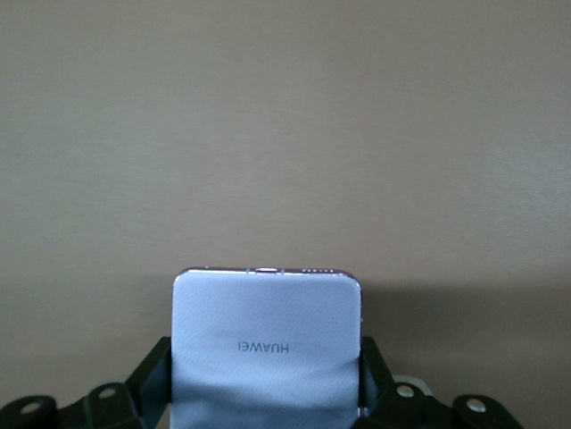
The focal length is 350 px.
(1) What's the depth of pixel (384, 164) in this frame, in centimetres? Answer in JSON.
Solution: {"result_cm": 19.2}
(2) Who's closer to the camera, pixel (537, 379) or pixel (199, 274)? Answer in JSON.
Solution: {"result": "pixel (199, 274)"}
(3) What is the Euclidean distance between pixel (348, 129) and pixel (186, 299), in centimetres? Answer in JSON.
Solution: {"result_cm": 12.4}
